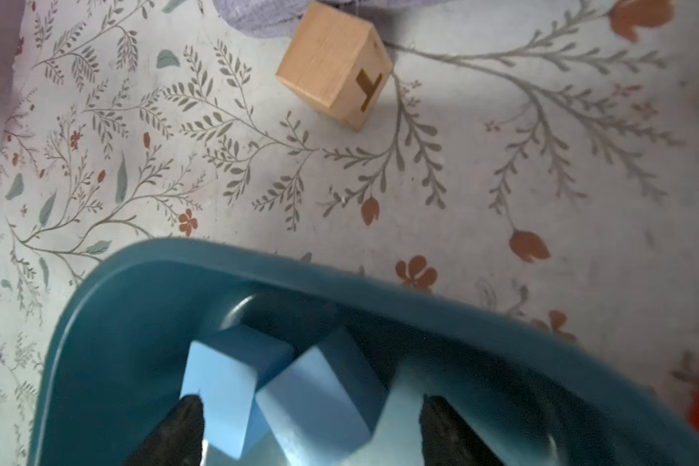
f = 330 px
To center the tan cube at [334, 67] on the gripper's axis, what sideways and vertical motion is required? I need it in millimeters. Right by 6 millimeters and up by 83 millimeters.
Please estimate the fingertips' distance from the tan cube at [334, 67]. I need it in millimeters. 108 millimeters.
